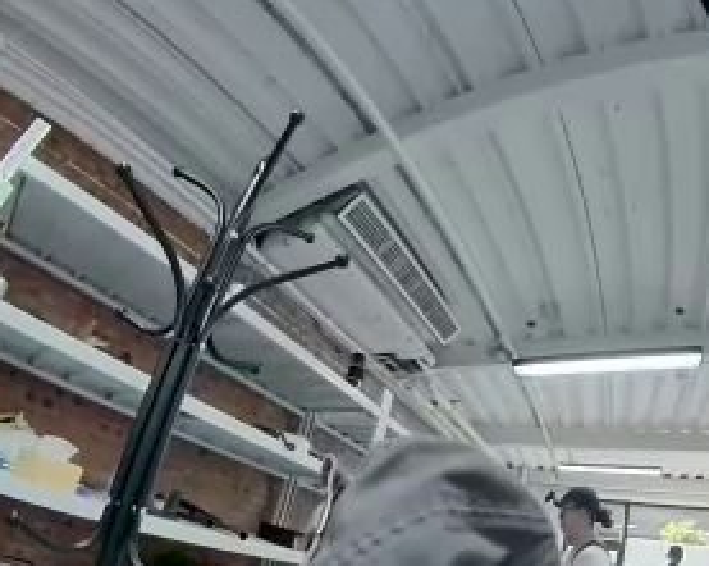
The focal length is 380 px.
please estimate depth for the stand near (x=149, y=441)
Answer: 0.42m
In this picture, how far from the camera is the surface at (x=487, y=344)?
Answer: 3.09m
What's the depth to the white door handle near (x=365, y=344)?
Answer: White door handle not visible
Nearer to camera: the surface at (x=579, y=464), or the surface at (x=198, y=385)?
Answer: The surface at (x=198, y=385)
